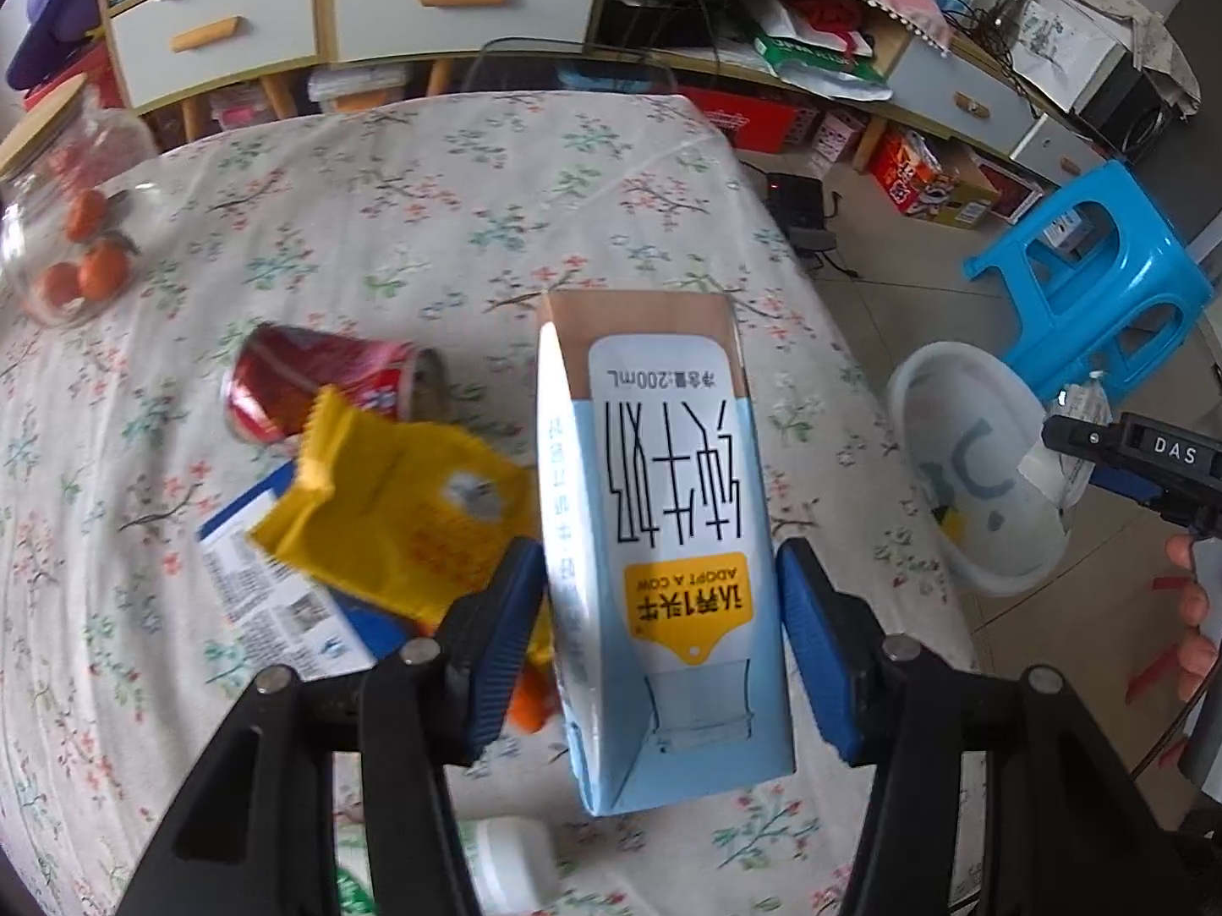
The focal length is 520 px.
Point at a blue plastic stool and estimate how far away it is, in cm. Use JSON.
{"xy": [1073, 314], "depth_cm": 69.3}
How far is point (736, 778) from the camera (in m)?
0.088
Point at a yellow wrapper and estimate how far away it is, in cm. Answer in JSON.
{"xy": [402, 516], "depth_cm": 14.3}
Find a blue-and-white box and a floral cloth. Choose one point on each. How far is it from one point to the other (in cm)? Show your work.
Blue-and-white box: at (665, 600), depth: about 9.9 cm
Floral cloth: at (424, 222), depth: about 25.2 cm
Offset in the image plane: about 19.5 cm
Depth offset = 25.2 - 9.9 = 15.3 cm
Straight-line distance = sqrt(offset in the image plane^2 + depth offset^2) = sqrt(19.5^2 + 15.3^2) = 24.8 cm
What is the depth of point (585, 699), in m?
0.092
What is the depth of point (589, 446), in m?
0.105
